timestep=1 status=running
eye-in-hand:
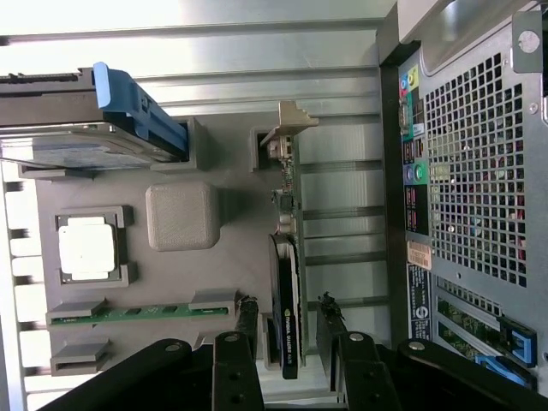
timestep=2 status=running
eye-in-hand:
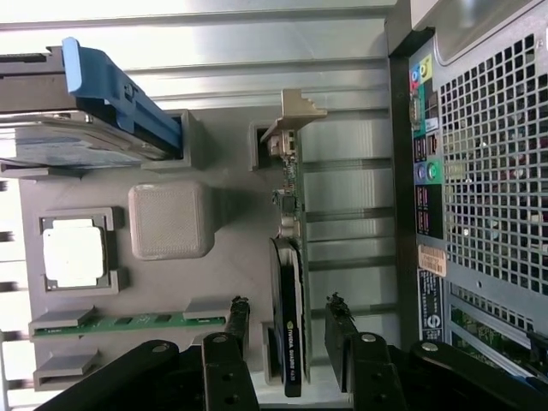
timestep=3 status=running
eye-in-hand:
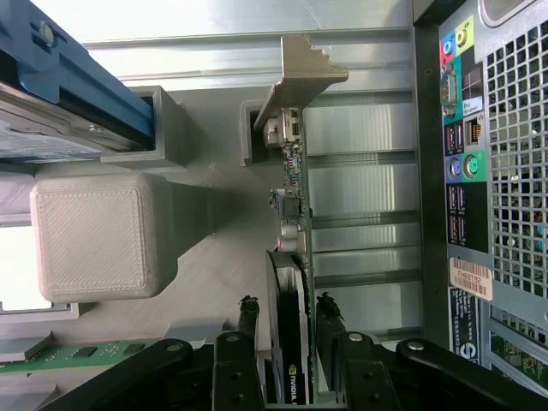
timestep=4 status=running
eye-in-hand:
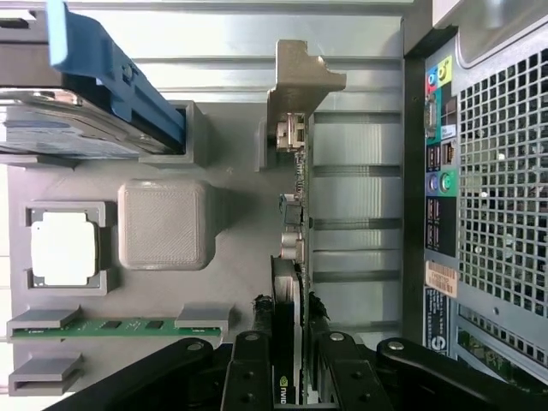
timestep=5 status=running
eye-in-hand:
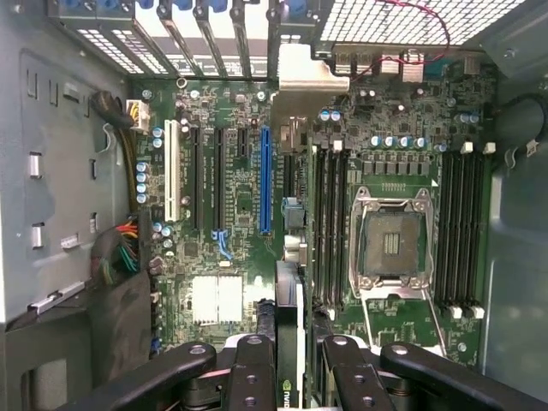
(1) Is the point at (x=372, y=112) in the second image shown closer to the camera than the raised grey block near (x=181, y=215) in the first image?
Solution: no
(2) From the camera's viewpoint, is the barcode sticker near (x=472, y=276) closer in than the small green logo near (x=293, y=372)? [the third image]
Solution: no
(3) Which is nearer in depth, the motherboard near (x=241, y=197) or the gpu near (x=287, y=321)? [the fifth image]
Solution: gpu
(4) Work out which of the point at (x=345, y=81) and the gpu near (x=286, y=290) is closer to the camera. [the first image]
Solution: gpu near (x=286, y=290)
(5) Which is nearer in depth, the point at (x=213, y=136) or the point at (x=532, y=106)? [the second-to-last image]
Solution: point at (x=532, y=106)
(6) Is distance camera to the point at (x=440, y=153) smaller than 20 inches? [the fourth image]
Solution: yes
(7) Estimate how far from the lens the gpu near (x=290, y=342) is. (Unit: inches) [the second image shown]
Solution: 7.5
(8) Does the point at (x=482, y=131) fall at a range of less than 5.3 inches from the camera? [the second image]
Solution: no
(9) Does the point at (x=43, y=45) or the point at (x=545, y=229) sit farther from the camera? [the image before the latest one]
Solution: point at (x=545, y=229)
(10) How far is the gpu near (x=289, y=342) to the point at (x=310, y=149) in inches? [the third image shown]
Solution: 4.9
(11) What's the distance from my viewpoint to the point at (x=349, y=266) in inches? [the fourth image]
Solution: 10.1
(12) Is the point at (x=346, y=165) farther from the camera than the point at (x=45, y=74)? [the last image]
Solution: yes
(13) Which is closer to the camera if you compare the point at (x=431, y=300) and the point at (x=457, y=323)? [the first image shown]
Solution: point at (x=457, y=323)
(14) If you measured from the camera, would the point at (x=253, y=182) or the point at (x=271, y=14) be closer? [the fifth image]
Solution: point at (x=271, y=14)
